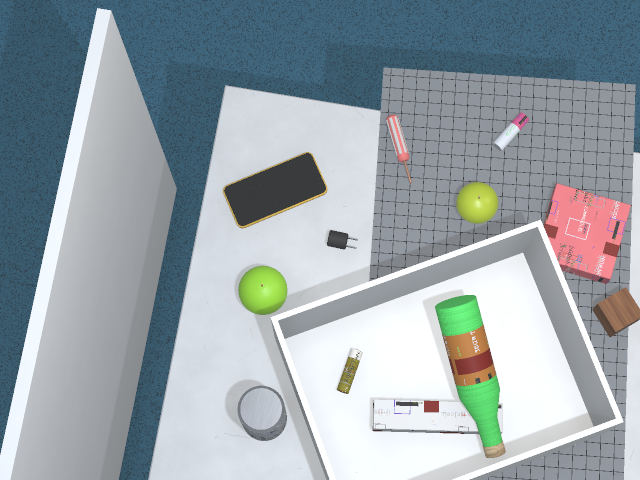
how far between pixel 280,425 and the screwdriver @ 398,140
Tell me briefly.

Straight-line distance, pixel 280,425 to the screwdriver @ 398,140: 0.48 m.

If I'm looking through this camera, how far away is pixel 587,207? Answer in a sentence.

The distance between the lens and pixel 587,207 is 2.32 m.

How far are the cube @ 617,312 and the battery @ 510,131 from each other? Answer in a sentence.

The real-world distance between the cube @ 617,312 and the battery @ 510,131 is approximately 0.32 m.

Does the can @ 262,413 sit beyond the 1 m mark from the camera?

Yes.

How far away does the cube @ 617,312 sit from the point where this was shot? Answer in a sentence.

The camera sees the cube @ 617,312 at a depth of 2.28 m.

